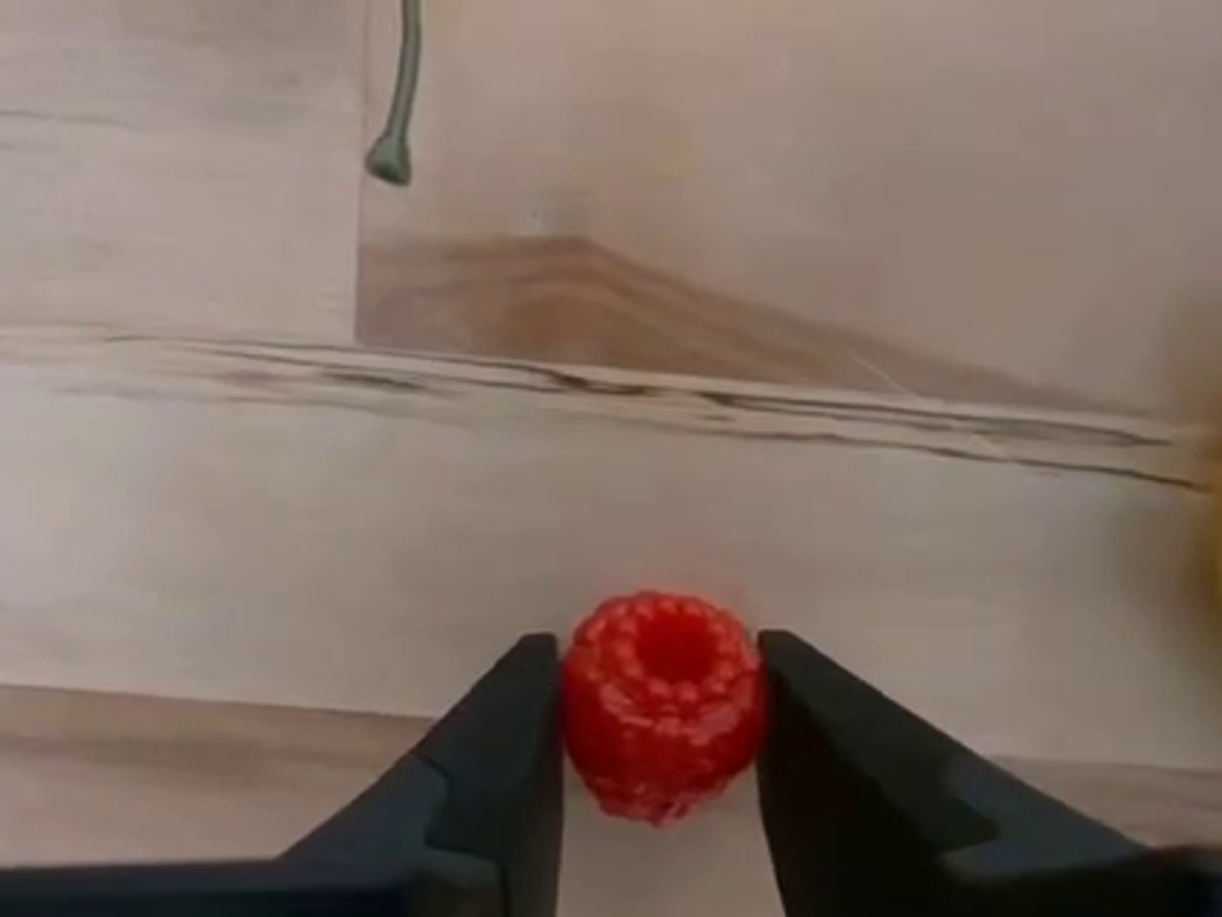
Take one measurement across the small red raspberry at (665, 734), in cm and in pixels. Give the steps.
Real size ≈ 2.4 cm
Endpoints: (665, 592), (665, 821)
Apparent size = 821 - 592 = 229 px
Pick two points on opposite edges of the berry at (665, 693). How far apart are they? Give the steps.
Real size ≈ 2.4 cm
Endpoints: (665, 592), (665, 821)
Apparent size = 821 - 592 = 229 px
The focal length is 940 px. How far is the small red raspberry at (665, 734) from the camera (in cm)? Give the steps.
Distance from the camera = focal length · real size / apparent size = 940 · 2.4 / 229 = 9.9 cm
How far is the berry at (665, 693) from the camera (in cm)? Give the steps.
Distance from the camera = focal length · real size / apparent size = 940 · 2.4 / 229 = 9.9 cm
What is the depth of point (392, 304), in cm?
10.2
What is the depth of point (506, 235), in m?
0.100
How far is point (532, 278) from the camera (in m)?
0.102
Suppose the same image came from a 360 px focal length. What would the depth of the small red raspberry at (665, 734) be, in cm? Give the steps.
Distance from the camera = focal length · real size / apparent size = 360 · 2.4 / 229 = 3.8 cm
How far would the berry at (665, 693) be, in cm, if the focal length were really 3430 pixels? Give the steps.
Distance from the camera = focal length · real size / apparent size = 3430 · 2.4 / 229 = 35.9 cm
